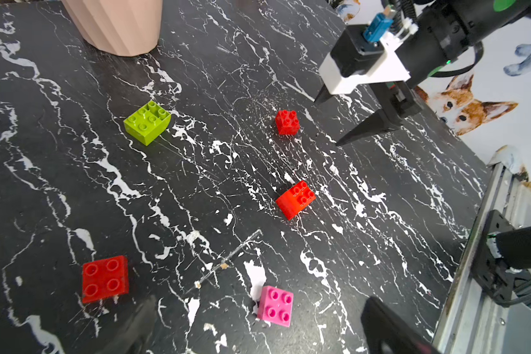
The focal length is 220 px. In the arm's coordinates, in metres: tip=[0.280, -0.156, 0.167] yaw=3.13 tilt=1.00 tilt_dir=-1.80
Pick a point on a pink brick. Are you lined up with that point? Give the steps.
Pink brick: at (275, 306)
Spot straight below the gripper: (212, 311)
Error right in the picture: about 0.064 m
Error up in the picture: about 0.005 m
Picture right, in the arm's axes = (cos(yaw), sin(yaw)) = (cos(3.13), sin(3.13)) = (-1.000, 0.012)
Picture up, in the arm's axes = (-sin(yaw), cos(yaw)) = (-0.012, -1.000)
Move = error right * picture right + error up * picture up = 0.064 * (-1.000, 0.012) + 0.005 * (-0.012, -1.000) = (-0.064, -0.004) m
Goal = tip + move = (0.280, -0.156) + (-0.064, -0.004) = (0.216, -0.160) m
Distance to move = sqrt((-0.064)^2 + (-0.004)^2) = 0.064 m
Lined up (within 0.02 m)? 0.064 >= 0.02, so no
